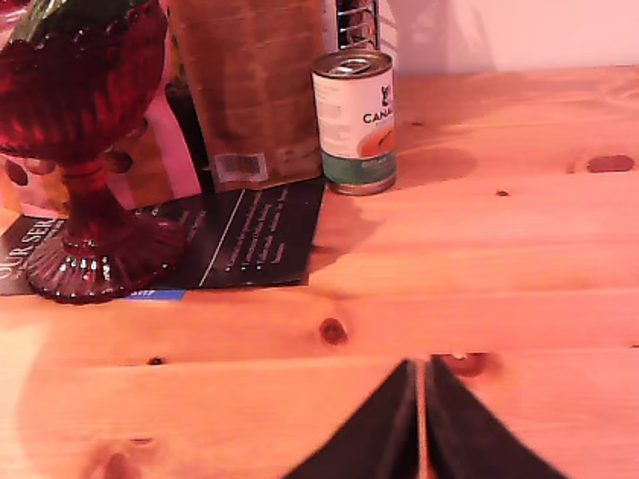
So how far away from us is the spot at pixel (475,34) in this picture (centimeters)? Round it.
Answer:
72 cm
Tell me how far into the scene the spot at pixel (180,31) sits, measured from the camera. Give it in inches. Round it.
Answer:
19 in
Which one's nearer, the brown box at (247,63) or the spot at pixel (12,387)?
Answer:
the spot at pixel (12,387)
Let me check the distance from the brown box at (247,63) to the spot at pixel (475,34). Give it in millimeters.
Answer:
321 mm
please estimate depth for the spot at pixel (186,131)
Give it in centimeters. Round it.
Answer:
53 cm
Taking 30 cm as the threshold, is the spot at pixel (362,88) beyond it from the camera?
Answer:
yep
